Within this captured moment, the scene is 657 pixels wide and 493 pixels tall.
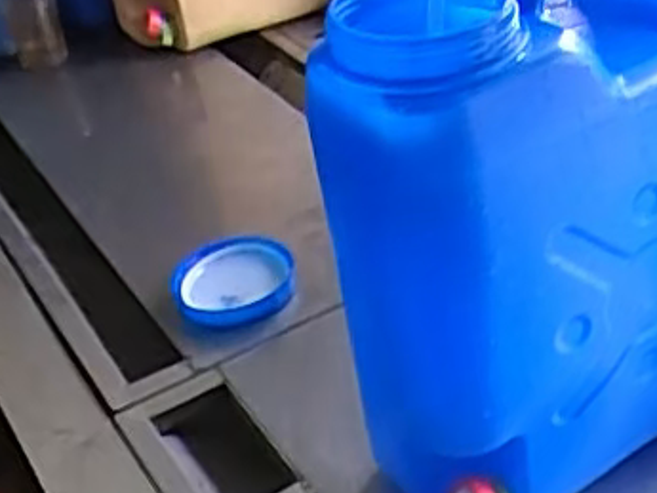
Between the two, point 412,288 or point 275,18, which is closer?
point 412,288

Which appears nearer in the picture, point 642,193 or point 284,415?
point 642,193

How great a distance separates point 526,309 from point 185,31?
0.990 m

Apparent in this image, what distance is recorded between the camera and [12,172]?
1.436 m

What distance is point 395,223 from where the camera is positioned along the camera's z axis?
687mm

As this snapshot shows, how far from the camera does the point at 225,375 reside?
1017 millimetres

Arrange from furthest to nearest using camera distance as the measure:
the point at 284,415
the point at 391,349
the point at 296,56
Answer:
the point at 296,56
the point at 284,415
the point at 391,349

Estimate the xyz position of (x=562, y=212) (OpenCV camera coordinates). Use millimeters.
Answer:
(143, -21, 641)

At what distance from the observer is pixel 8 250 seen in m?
1.257

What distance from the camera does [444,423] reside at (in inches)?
29.10

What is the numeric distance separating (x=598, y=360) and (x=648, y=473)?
0.591 ft

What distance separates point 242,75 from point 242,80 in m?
0.022

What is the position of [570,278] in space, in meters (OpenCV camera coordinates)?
(0.155, 0.021, 0.674)

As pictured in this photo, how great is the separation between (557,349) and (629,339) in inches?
2.82

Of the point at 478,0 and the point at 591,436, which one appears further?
the point at 591,436

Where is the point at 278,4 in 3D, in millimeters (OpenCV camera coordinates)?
(-70, -351, 1581)

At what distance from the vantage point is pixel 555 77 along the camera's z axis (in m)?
0.627

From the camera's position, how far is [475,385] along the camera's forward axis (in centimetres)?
71.4

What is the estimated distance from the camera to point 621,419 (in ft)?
2.600

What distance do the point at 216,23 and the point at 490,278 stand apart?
1097mm

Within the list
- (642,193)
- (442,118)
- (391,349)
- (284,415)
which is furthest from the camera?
(284,415)

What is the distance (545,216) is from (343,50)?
0.514 ft

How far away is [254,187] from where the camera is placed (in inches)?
54.80
